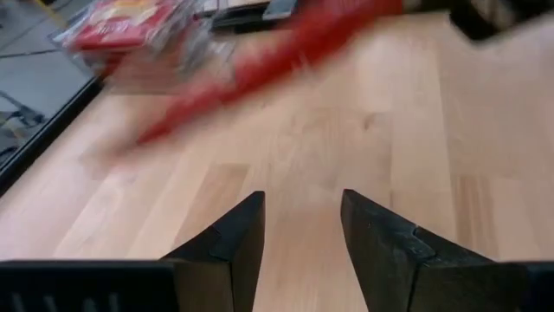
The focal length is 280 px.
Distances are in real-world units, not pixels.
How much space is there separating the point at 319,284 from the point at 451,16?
21.5 centimetres

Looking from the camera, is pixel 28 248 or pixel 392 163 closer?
pixel 392 163

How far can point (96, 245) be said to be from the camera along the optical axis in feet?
0.927

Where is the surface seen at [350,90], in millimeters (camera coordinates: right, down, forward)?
(83, -80, 331)

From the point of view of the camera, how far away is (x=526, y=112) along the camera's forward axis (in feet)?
0.827

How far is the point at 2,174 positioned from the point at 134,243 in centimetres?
26.7

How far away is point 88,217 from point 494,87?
0.452m

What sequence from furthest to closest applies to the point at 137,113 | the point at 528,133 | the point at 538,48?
1. the point at 137,113
2. the point at 538,48
3. the point at 528,133

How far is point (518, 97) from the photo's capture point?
0.265 m

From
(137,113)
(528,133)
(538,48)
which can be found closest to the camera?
(528,133)

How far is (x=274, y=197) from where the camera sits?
26.5 cm

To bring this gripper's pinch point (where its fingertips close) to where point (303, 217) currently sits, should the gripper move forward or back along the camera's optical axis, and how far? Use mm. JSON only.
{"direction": "forward", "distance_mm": 134}

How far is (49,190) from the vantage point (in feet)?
1.179

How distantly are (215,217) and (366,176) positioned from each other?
146 millimetres

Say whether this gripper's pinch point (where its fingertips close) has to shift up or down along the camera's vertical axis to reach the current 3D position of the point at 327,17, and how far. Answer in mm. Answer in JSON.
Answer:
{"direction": "up", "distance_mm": 91}

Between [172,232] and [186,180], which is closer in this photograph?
[172,232]

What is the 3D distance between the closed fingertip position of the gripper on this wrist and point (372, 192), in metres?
0.150

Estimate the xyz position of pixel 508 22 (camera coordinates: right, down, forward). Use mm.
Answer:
(137, -81, 166)

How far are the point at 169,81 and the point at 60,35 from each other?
6.79 inches

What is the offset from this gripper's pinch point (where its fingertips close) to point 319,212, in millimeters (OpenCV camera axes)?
(25, 28, 133)

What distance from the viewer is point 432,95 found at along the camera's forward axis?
0.293 m

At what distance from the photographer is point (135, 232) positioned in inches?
11.05

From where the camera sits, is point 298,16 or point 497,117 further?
point 298,16

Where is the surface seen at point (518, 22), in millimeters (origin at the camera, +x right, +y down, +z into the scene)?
(139, -79, 161)

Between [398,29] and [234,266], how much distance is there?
16.36 inches

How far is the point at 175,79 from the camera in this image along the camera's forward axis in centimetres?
42.1

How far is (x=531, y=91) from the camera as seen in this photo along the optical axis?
0.265 metres
